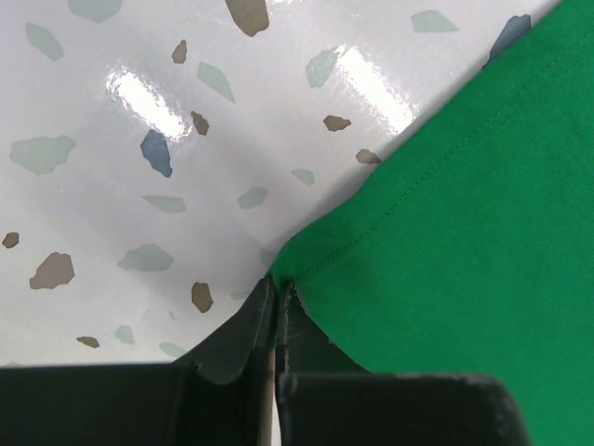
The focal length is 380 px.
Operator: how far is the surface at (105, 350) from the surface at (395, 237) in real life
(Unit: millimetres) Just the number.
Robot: 127
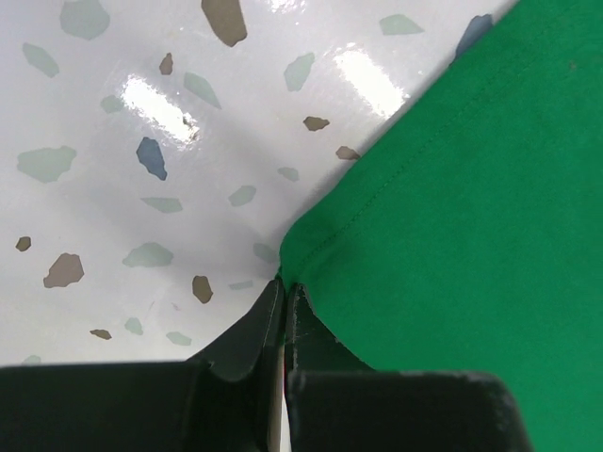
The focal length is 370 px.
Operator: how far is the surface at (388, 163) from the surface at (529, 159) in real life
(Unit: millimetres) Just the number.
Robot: 56
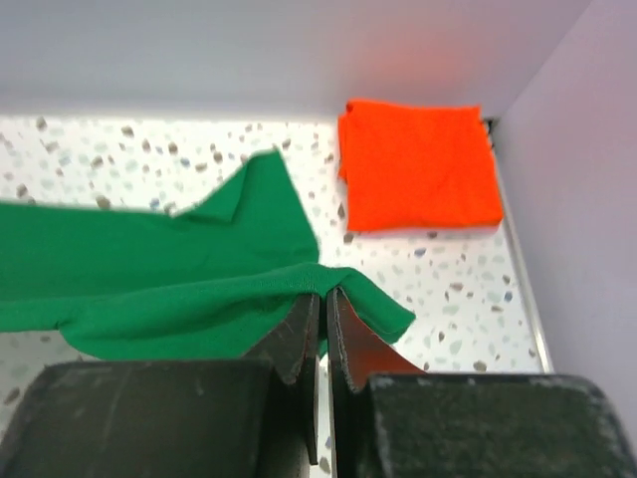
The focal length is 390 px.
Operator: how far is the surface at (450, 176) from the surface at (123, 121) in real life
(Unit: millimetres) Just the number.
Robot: 517
